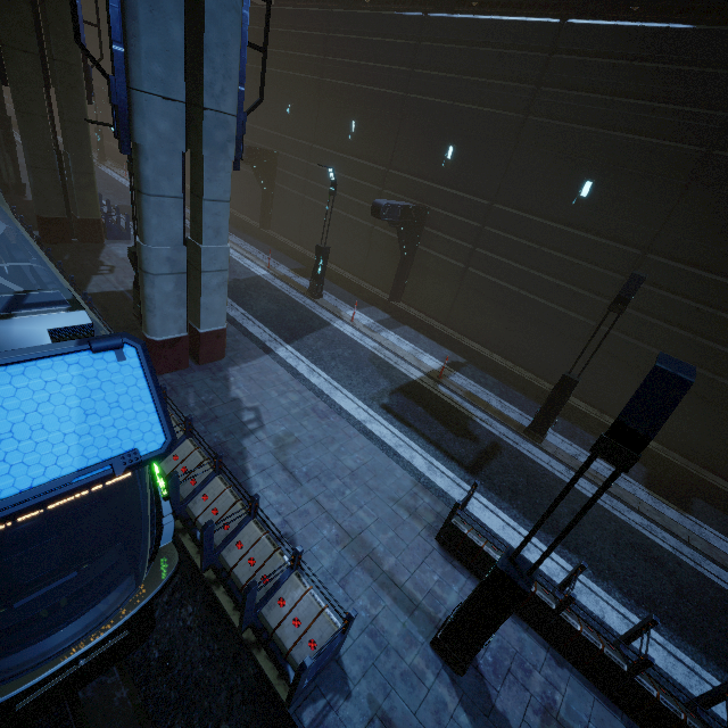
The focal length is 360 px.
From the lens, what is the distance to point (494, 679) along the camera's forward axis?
19.6 ft

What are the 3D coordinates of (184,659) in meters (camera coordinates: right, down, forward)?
(-2.88, 4.75, 5.86)

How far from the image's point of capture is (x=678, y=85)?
1111 centimetres

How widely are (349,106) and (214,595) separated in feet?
72.0

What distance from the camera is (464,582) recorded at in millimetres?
7258

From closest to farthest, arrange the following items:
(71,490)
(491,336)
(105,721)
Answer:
(71,490) < (105,721) < (491,336)

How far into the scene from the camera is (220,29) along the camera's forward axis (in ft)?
23.5

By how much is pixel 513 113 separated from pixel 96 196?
17541 mm

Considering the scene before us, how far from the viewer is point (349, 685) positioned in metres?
5.46

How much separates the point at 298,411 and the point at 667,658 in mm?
9423

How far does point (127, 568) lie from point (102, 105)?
5142 cm

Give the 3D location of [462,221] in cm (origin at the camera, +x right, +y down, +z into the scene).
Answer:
(447, -649, 1655)

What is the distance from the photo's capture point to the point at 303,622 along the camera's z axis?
552cm

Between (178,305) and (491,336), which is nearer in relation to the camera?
(178,305)

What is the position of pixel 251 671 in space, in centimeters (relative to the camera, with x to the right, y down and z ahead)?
(-169, 464, 548)

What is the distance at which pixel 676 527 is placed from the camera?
33.1 feet

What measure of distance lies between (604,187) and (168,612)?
17.4 m

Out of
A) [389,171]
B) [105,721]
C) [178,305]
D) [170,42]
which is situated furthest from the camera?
[389,171]

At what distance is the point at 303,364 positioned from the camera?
12.4 m

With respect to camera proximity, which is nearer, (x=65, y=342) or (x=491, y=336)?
(x=65, y=342)

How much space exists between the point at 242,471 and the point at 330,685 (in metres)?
4.28

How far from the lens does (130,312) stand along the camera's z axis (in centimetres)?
1256
